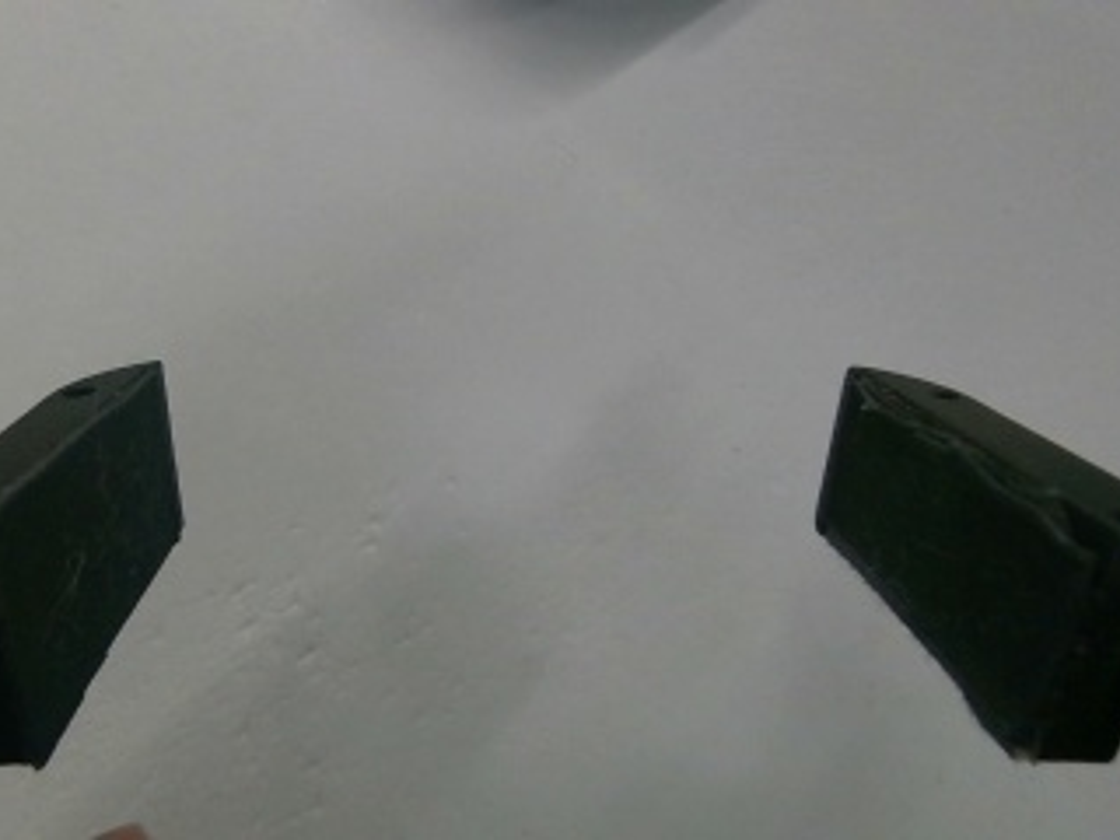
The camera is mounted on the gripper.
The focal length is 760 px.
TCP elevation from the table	45 mm
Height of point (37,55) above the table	0 mm
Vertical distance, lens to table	139 mm
